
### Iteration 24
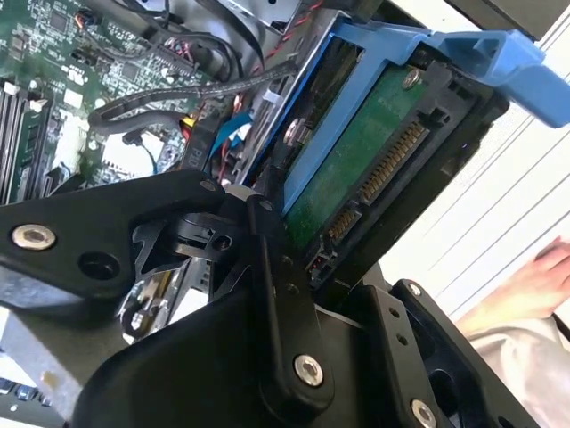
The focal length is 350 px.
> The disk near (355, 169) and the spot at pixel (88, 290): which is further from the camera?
the disk near (355, 169)
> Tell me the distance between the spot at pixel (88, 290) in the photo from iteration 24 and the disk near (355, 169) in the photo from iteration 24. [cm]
approx. 7.5 cm

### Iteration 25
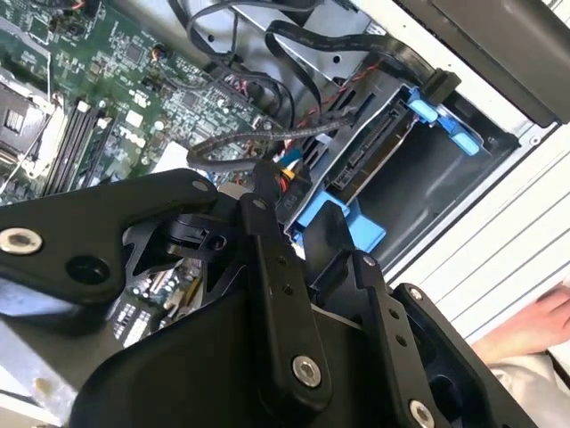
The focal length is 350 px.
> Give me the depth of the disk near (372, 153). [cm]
approx. 20.3 cm
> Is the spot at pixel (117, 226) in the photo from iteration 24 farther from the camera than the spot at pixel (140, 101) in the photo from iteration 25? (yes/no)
no
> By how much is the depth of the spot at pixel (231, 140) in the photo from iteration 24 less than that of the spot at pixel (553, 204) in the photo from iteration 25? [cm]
10.1 cm
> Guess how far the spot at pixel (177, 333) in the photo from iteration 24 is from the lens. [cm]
approx. 6.8 cm
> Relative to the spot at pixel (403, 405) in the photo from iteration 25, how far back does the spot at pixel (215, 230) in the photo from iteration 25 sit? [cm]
approx. 4.2 cm
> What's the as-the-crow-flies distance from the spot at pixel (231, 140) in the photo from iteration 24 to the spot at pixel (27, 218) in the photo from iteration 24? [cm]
approx. 20.7 cm
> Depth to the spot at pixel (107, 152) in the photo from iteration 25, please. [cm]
approx. 35.0 cm
